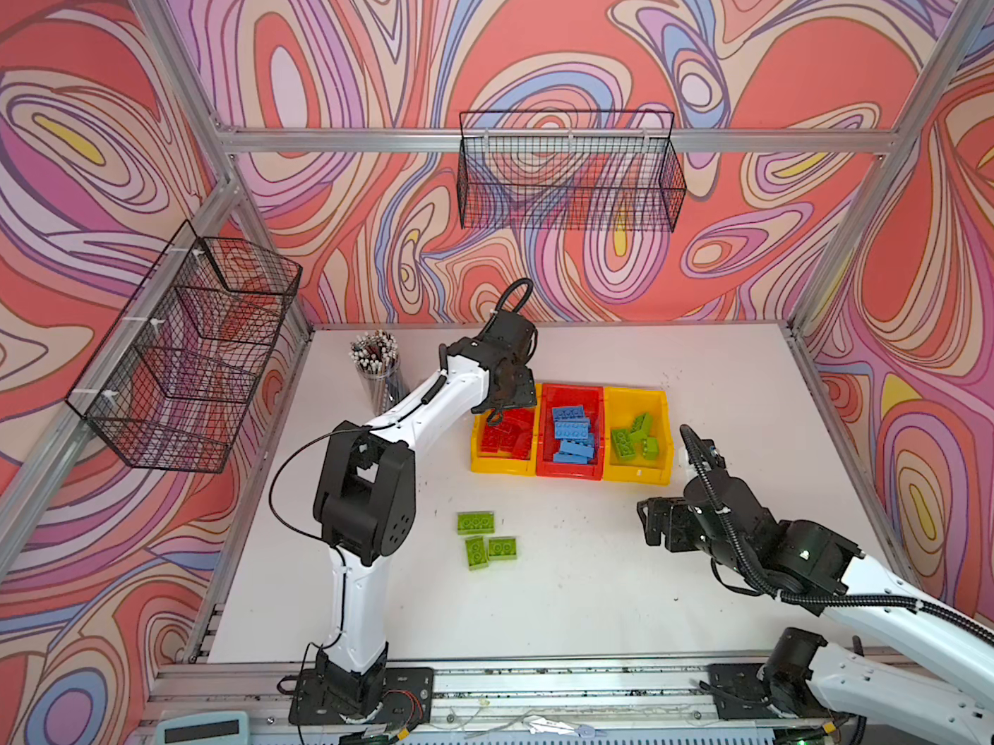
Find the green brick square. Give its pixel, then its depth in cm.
(498, 547), 87.3 cm
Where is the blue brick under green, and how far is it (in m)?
(579, 433), 0.998 m
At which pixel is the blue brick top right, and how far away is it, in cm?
(571, 414), 105.0 cm
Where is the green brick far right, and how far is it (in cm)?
(624, 439), 101.3 cm
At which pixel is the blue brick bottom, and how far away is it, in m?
(575, 450), 0.975 m
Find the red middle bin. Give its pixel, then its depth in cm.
(553, 395), 106.5 cm
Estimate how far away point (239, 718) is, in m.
0.692
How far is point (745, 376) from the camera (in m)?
1.149
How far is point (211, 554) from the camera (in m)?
0.920
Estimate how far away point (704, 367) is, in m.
1.171
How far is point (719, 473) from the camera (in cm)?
60.1
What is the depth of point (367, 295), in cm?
121.8
